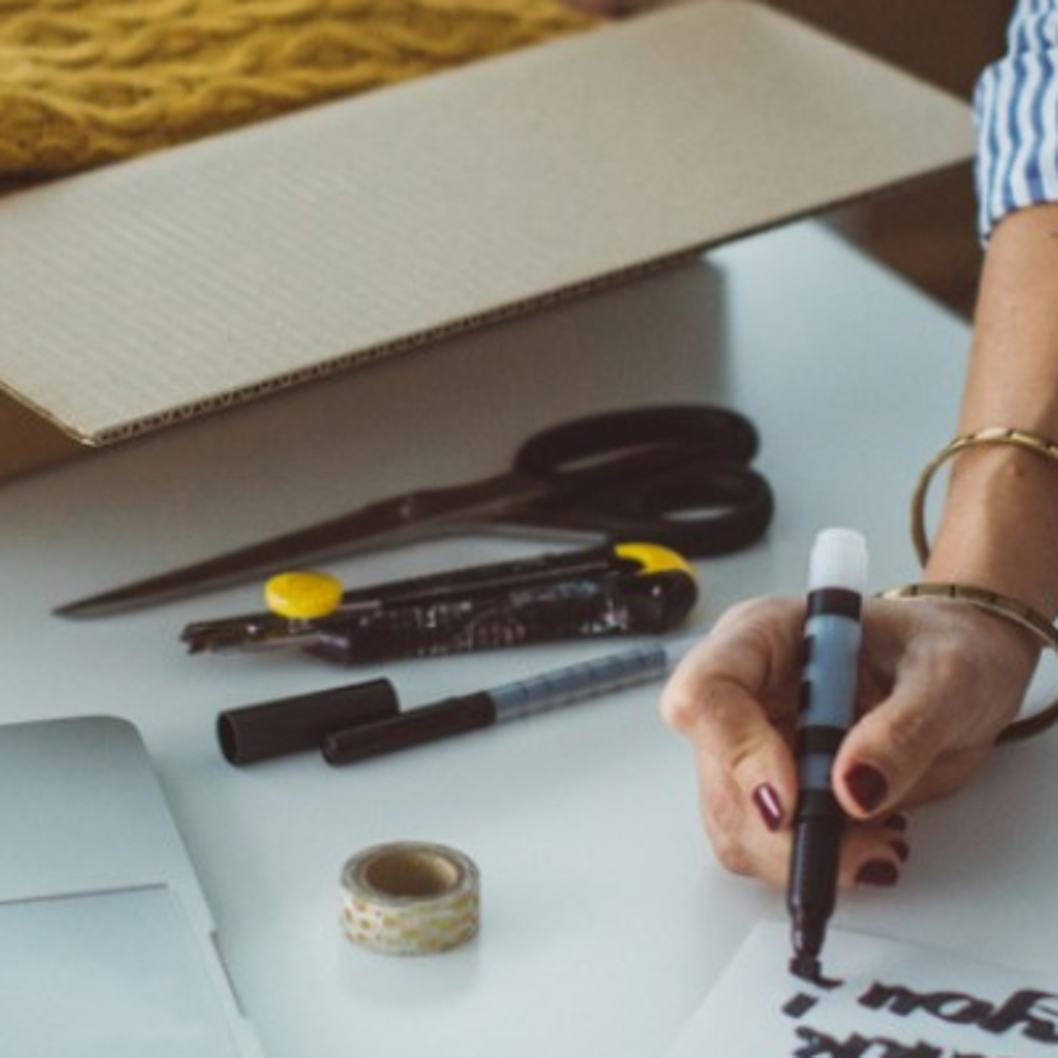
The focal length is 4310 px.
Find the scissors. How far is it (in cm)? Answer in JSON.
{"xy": [535, 498], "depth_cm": 128.0}
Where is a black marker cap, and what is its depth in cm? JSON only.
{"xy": [300, 720], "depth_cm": 116.3}
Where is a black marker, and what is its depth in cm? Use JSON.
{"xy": [823, 736], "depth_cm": 108.6}
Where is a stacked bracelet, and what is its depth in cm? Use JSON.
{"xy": [1056, 458], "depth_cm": 119.4}
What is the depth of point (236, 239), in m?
1.249
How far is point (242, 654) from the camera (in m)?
1.207
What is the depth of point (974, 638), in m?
1.140
